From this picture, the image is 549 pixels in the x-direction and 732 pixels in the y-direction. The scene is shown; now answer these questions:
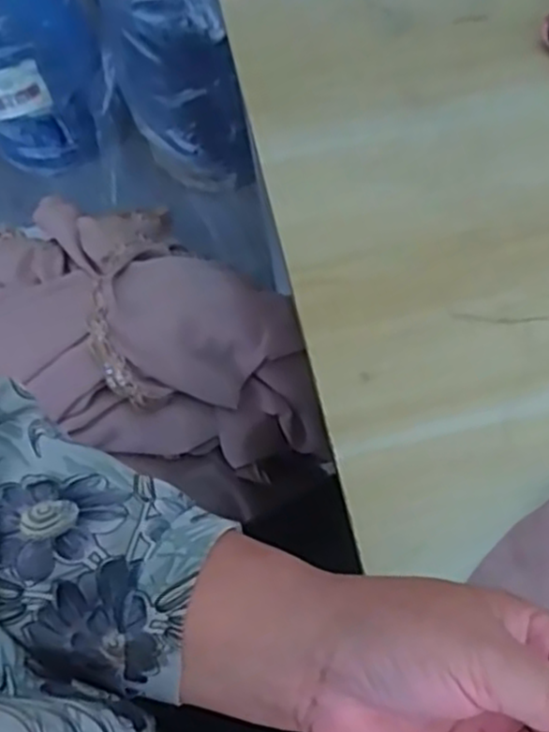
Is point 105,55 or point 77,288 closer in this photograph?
point 77,288

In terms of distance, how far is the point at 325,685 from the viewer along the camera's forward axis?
0.797ft

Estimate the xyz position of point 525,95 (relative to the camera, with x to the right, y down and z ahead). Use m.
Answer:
(0.170, -0.181, 0.505)

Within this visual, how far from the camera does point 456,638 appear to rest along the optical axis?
0.23 m

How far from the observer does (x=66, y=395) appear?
567mm

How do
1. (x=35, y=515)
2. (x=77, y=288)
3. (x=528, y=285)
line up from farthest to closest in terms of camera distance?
(x=77, y=288)
(x=528, y=285)
(x=35, y=515)

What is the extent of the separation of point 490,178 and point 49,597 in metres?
0.35

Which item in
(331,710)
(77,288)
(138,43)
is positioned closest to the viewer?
(331,710)

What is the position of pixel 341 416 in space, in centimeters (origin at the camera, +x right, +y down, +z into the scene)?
(3.6, 2.7, 39.3)

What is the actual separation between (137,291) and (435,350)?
25.9cm

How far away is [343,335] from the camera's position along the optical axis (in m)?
0.42

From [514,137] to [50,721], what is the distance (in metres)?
0.42

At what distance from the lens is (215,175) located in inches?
55.99

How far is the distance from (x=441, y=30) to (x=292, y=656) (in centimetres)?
46.0

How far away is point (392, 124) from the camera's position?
1.612 ft

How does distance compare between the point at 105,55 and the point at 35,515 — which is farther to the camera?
the point at 105,55

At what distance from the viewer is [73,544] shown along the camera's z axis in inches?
11.37

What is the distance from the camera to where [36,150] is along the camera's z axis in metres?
1.50

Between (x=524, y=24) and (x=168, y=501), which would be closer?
(x=168, y=501)

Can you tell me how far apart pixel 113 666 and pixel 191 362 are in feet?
1.01

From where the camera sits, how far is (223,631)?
259mm

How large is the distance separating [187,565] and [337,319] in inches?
7.69

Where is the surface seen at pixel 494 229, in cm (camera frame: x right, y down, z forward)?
(13.2, -8.0, 44.4)
